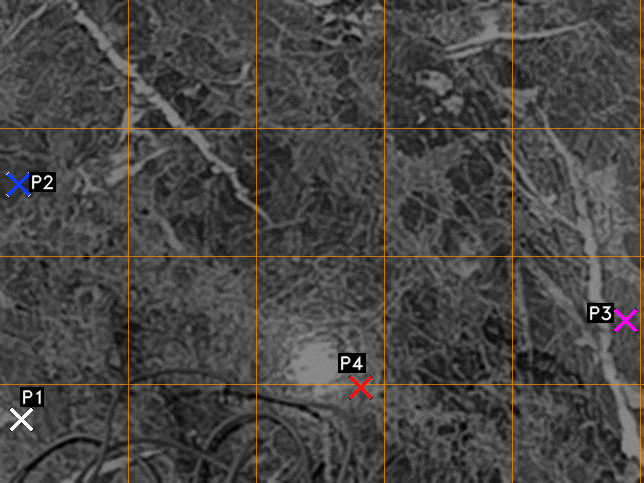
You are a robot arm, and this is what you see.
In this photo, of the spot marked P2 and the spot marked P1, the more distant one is the spot marked P2.
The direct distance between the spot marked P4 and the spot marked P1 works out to 117 millimetres.
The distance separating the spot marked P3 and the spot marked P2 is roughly 244 millimetres.
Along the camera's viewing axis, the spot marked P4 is 275 millimetres out.
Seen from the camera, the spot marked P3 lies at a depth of 283 millimetres.
